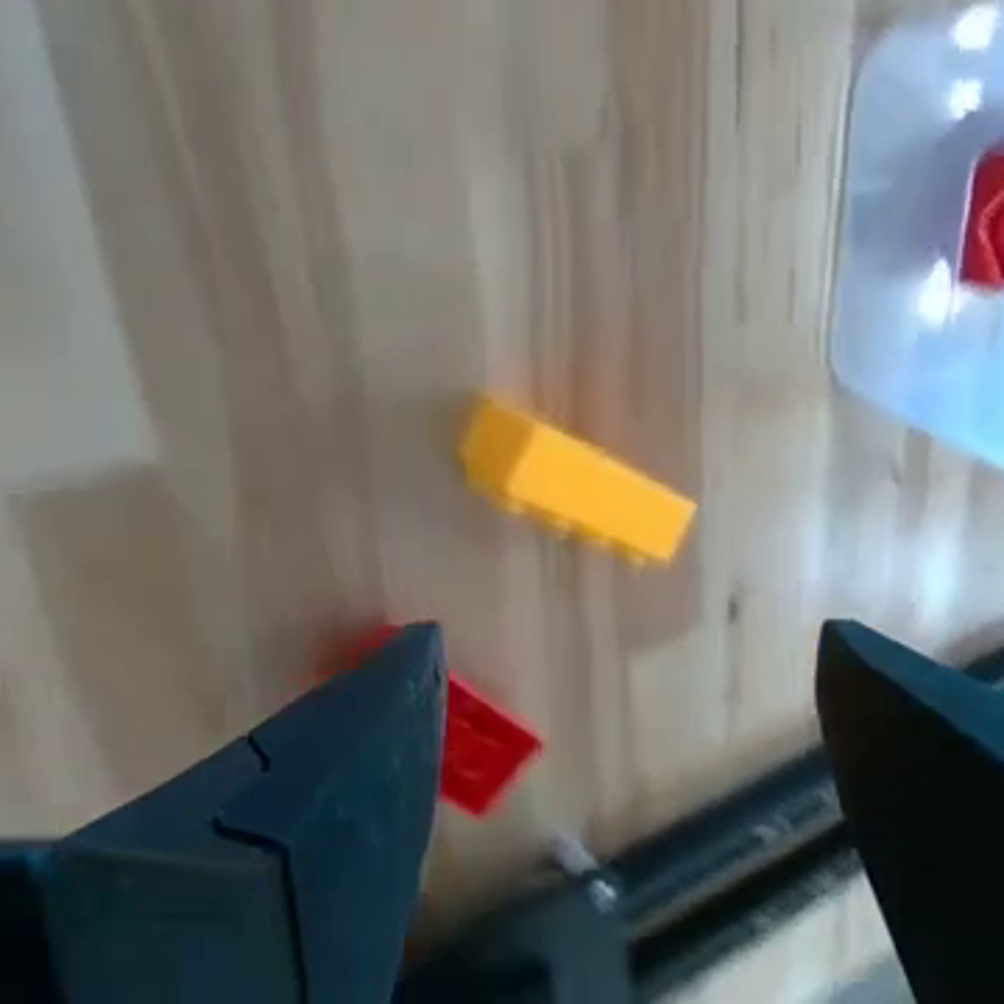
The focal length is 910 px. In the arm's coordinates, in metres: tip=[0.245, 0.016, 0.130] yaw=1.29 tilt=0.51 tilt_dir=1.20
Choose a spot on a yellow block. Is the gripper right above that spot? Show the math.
Yellow block: at (553, 478)
Where the gripper would land: (314, 379)
Gap right in the picture ≈ 0.057 m
Gap up in the picture ≈ -0.030 m
Picture right, in the arm's axes = (cos(yaw), sin(yaw)) = (cos(1.29), sin(1.29)) = (0.277, 0.961)
Picture up, in the arm's axes = (-sin(yaw), cos(yaw)) = (-0.961, 0.277)
Move = gap right × picture right + gap up × picture up = 0.057 × (0.277, 0.961) + (-0.030) × (-0.961, 0.277) = (0.045, 0.046) m
Target = tip + move = (0.245, 0.016) + (0.045, 0.046) = (0.290, 0.062) m
Distance to move = √(0.045² + 0.046²) = 0.064 m
Lined up (within 0.02 m)? 0.064 ≥ 0.02, so no
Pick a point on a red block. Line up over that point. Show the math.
Red block: at (994, 210)
Where the gripper would land: (314, 379)
Gap right in the picture ≈ 0.255 m
Gap up in the picture ≈ 0.030 m
Picture right, in the arm's axes = (cos(yaw), sin(yaw)) = (cos(1.29), sin(1.29)) = (0.277, 0.961)
Picture up, in the arm's axes = (-sin(yaw), cos(yaw)) = (-0.961, 0.277)
Move = gap right × picture right + gap up × picture up = 0.255 × (0.277, 0.961) + 0.030 × (-0.961, 0.277) = (0.042, 0.253) m
Target = tip + move = (0.245, 0.016) + (0.042, 0.253) = (0.287, 0.269) m
Distance to move = √(0.042² + 0.253²) = 0.256 m
Lined up already (within 0.02 m)? 0.256 ≥ 0.02, so no
